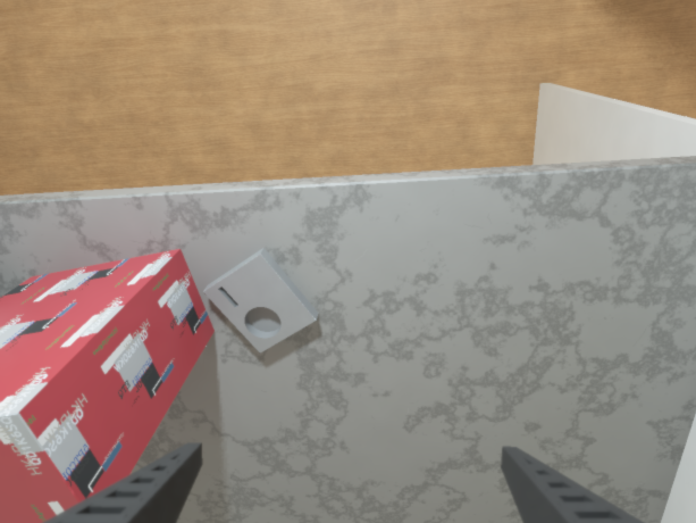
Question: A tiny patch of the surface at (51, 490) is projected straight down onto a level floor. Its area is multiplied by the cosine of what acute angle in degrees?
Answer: 0 deg.

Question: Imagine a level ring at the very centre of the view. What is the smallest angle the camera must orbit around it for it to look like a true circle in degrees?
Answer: 25 deg.

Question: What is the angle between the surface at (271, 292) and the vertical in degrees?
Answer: 90 deg.

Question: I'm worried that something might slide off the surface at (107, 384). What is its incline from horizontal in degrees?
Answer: 90 deg.

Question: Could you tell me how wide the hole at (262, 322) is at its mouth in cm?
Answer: 4 cm.

